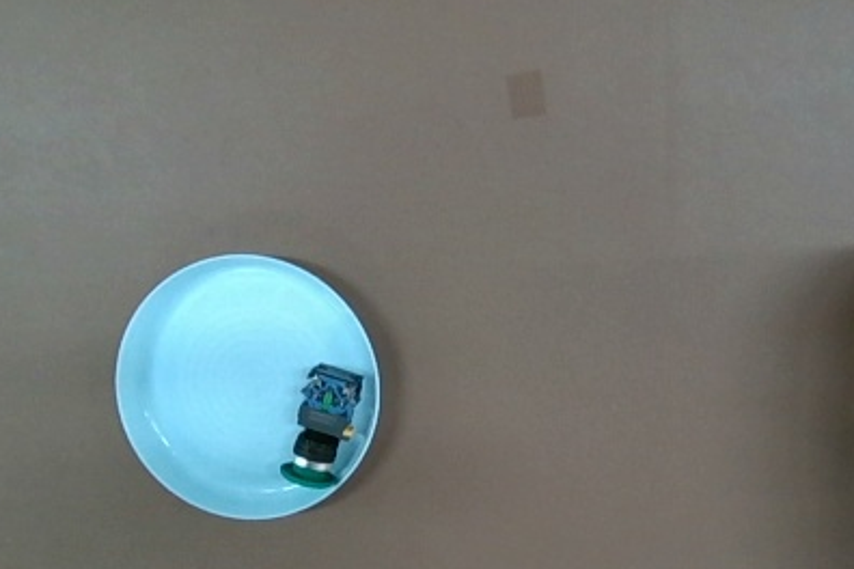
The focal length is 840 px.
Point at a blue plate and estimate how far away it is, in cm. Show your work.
Position in the image: (221, 345)
Edges: (248, 255), (248, 518)
Apparent span = 518 - 255 = 263 px
Physical span ≈ 18.4 cm
Depth = focal length * physical span / apparent span = 840 * 18.4 / 263 = 58.8 cm
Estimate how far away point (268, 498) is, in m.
0.586
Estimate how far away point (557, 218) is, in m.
0.564
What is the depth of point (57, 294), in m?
0.593
